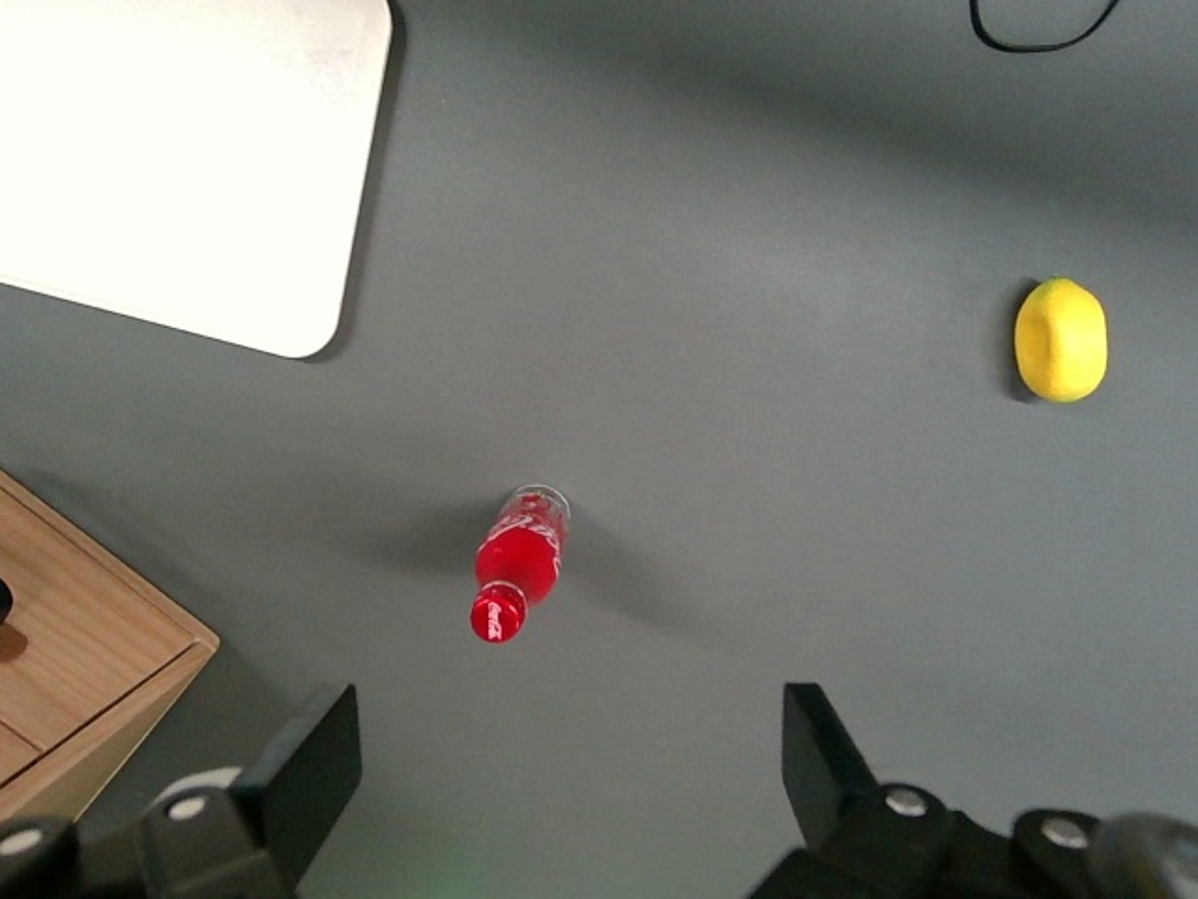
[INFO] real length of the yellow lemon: 8.6 cm.
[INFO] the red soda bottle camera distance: 43.2 cm.
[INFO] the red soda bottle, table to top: 18.9 cm.
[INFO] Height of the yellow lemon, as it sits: 4.7 cm.
